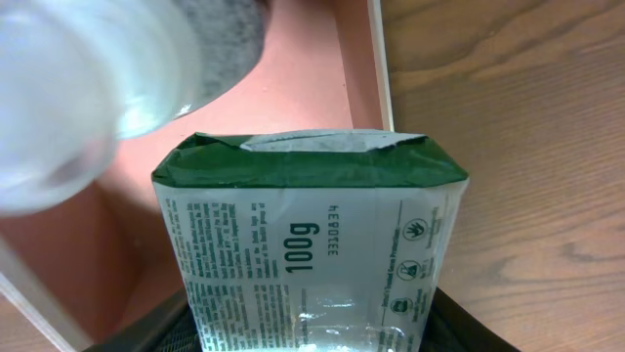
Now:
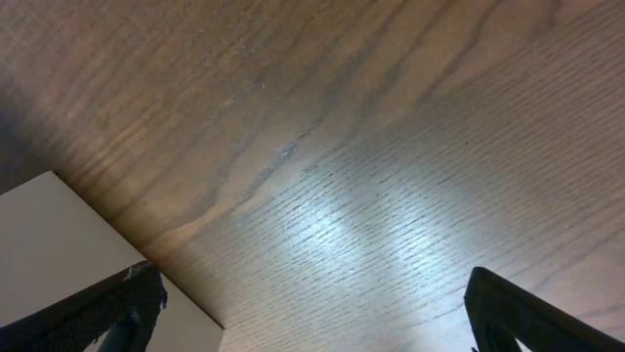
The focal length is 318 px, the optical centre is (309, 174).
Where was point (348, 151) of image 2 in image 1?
[603, 48]
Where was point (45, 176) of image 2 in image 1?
out of view
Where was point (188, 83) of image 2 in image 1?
out of view
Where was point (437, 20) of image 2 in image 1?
out of view
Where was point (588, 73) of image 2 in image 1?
out of view
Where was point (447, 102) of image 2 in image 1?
out of view
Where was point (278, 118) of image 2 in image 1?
out of view
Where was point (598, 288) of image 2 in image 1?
out of view
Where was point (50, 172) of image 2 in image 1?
out of view
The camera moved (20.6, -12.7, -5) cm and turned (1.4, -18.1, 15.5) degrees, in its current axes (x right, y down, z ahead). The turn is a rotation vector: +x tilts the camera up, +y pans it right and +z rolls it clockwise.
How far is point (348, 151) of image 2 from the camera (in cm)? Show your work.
Same point in image 1: (603, 48)
Lens distortion: small
With the camera's turn undone = (603, 48) rotated by (-1.4, 18.1, -15.5) degrees = (790, -121)
Shift in x = 790 - 348 = 442 px
Pixels from centre = 790 - 309 = 481 px
Depth = (focal length * move right - pixels from centre * move ahead) / shift = (318 * 20.6 - 481 * (-5)) / 442 = (6550.8 - (-2405)) / 442 = 8955.8 / 442 = 20.3 cm
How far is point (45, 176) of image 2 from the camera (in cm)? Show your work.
Same point in image 1: out of view, so can't triangulate
Depth ≈ 21.5 cm
